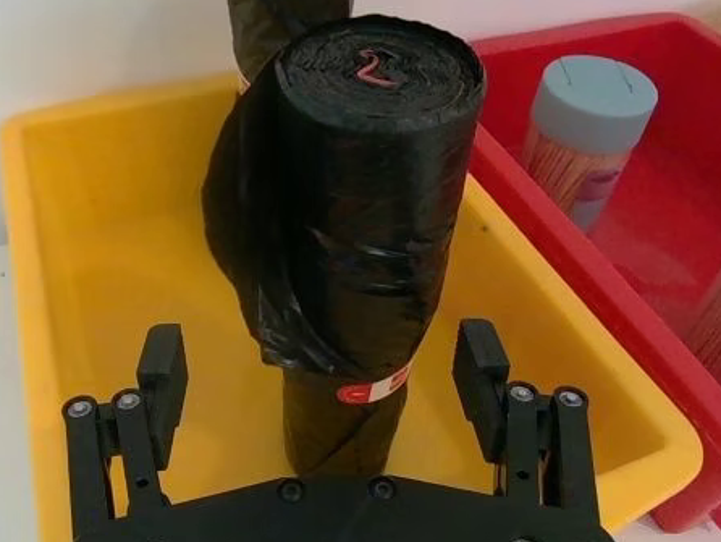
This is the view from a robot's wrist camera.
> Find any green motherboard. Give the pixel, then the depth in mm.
This photo doesn't show any green motherboard.
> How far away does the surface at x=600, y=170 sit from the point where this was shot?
Approximately 291 millimetres.
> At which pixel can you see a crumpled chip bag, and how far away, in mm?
I don't see any crumpled chip bag in this image.
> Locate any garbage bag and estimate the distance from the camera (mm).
x=351, y=212, 131 millimetres
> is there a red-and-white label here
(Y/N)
Y.
